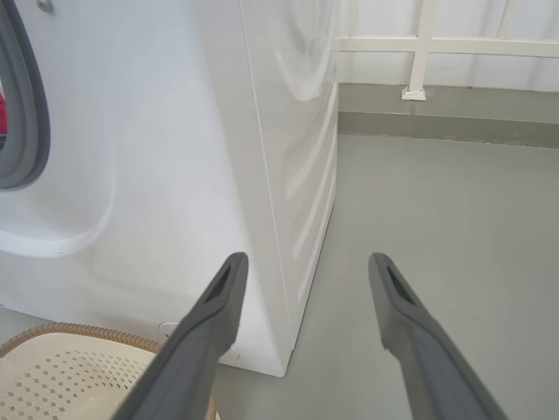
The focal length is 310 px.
the low grey kerb located at (522, 120) distance to camera ... 76.8 centimetres
pixel (58, 124) depth from viewpoint ... 22.0 centimetres
closer to viewer pixel (22, 299) vs pixel (115, 245) ... Pixel (115, 245)
